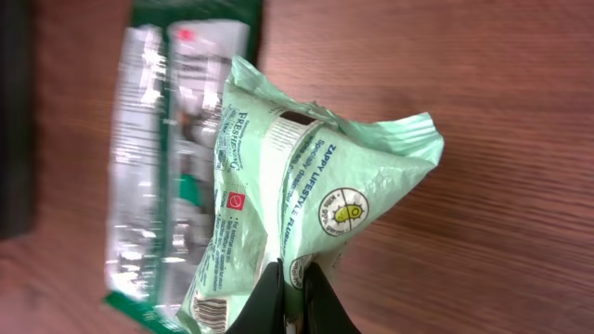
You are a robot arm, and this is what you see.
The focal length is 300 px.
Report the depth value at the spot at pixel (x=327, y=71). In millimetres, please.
About 183mm.
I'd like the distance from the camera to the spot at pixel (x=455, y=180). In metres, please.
Its depth is about 0.154m.
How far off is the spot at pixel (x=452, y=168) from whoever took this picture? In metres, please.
That's 0.154m.
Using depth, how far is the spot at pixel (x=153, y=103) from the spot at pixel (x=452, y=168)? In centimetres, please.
They're about 21.7cm apart.
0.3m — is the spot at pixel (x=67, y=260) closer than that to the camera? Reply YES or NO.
NO
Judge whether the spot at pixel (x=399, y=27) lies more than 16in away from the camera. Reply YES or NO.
NO
